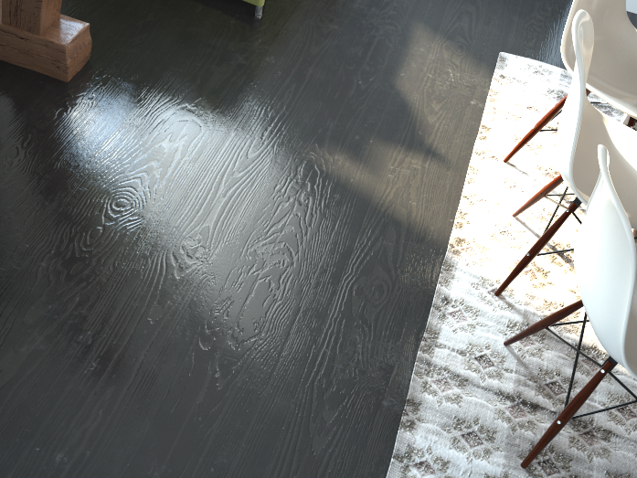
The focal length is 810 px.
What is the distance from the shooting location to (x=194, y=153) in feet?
8.83

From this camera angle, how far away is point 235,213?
253 cm

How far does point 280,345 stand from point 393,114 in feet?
3.94

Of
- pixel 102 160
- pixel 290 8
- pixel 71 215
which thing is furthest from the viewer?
pixel 290 8

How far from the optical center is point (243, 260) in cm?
239

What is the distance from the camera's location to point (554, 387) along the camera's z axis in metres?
2.27

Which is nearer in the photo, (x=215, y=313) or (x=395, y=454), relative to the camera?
(x=395, y=454)

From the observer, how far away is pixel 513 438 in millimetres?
2122

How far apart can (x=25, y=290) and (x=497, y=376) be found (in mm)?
1316

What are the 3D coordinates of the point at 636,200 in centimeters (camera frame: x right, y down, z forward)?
(87, -10, 227)

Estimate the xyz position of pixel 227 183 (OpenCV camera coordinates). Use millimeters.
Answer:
(-297, -181, 2618)

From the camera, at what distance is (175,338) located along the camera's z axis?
215 centimetres

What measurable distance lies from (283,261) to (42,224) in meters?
0.72

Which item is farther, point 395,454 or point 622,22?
point 622,22

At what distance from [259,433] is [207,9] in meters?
1.99

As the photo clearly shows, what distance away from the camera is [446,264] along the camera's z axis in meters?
2.53

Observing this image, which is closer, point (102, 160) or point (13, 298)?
point (13, 298)

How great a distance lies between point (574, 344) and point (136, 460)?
4.24 feet

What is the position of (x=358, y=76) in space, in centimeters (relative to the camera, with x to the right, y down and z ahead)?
(16, -64, 319)

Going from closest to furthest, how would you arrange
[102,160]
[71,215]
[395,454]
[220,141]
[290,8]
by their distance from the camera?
1. [395,454]
2. [71,215]
3. [102,160]
4. [220,141]
5. [290,8]

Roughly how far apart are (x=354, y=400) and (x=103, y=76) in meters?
1.55

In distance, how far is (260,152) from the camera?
276 cm

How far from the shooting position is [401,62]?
332 centimetres
